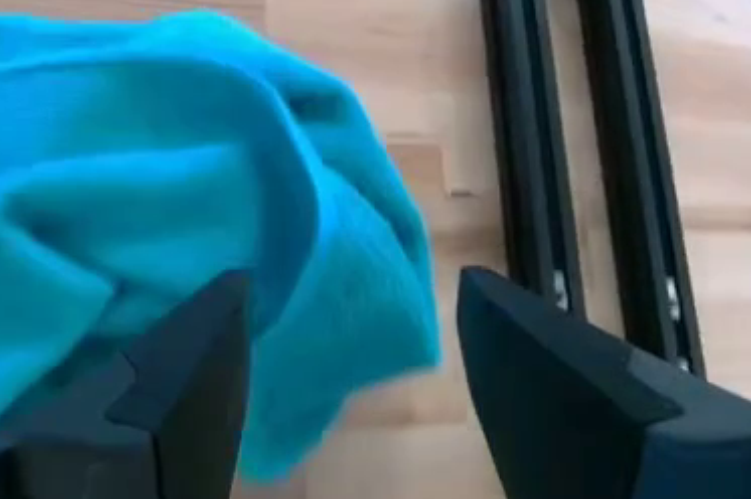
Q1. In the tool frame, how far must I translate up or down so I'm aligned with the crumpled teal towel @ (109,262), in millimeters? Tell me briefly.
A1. Move 34 millimeters down.

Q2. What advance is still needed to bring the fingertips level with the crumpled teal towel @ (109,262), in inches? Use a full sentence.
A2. The axial distance from the jaws to the crumpled teal towel @ (109,262) is 3.0 inches.

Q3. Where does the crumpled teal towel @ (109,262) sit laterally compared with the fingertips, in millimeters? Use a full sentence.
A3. I need to move sideways to line up with the crumpled teal towel @ (109,262), and the move is 64 millimeters left.

